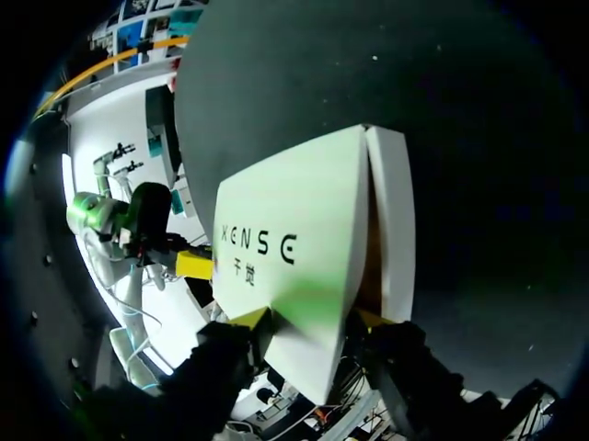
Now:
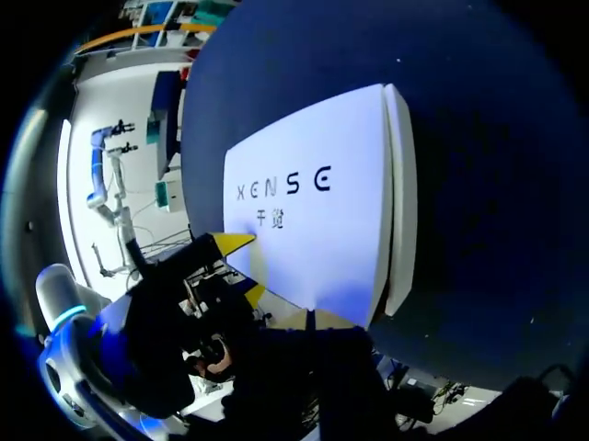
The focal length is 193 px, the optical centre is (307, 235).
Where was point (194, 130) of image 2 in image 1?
[191, 147]
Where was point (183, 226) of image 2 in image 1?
[202, 228]
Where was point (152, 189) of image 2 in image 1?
hidden
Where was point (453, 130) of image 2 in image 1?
[451, 152]
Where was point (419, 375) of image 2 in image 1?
hidden
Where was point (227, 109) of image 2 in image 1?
[214, 129]
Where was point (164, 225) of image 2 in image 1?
[183, 231]
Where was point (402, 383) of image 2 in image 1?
hidden
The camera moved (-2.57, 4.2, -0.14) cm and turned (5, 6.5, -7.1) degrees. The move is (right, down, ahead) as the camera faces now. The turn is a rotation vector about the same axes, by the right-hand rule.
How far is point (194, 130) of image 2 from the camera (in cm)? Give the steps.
Match in image 1: (191, 147)
Lens distortion: too large to triangulate
Depth ≈ 41.0 cm
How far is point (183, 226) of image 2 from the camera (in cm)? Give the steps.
Match in image 1: (202, 228)
Lens distortion: too large to triangulate
Depth ≈ 261.8 cm
